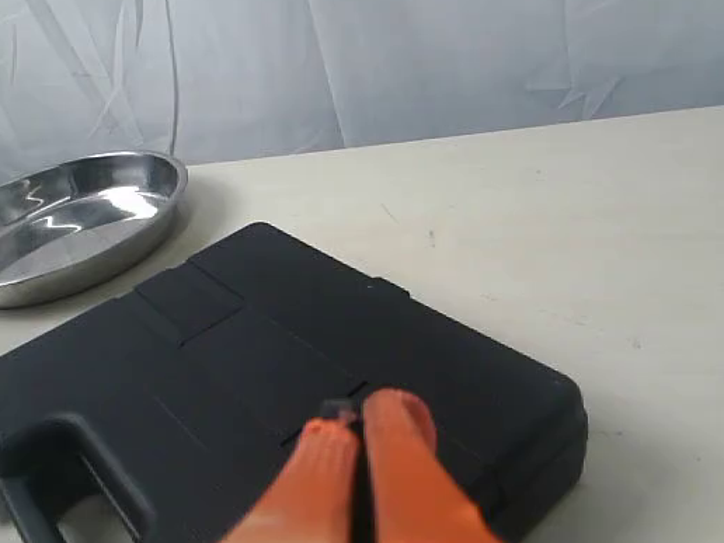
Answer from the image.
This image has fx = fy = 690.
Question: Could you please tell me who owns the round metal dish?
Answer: I'm sorry, but I can't tell who owns it from the photo.

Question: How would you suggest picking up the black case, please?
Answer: By its built-in handle, please.

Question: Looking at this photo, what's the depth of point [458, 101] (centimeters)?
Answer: Approximately 72.1 centimeters.

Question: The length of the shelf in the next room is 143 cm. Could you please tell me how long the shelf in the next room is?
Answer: The shelf in the next room is 143 cm long.

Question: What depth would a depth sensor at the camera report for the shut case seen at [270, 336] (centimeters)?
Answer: It's about 34.4 centimeters away.

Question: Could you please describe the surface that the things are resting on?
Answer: A pale, wood-like tabletop.

